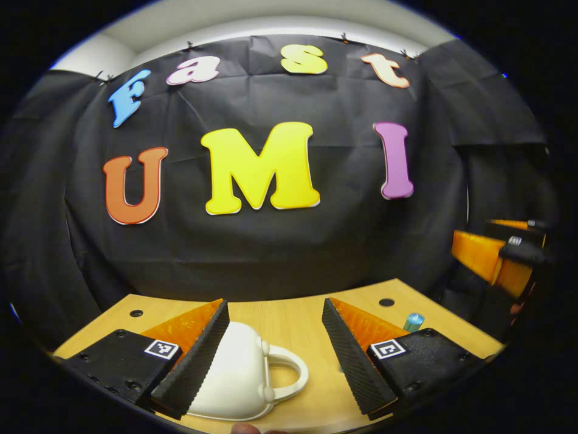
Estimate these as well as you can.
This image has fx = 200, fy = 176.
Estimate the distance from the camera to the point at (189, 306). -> 51.1 centimeters
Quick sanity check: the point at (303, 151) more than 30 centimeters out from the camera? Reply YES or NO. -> YES
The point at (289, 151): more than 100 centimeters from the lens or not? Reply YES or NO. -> NO
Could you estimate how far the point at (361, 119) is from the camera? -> 55.9 centimeters
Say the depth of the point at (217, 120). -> 51.2 centimeters
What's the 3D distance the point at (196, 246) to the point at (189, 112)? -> 50.7 centimeters
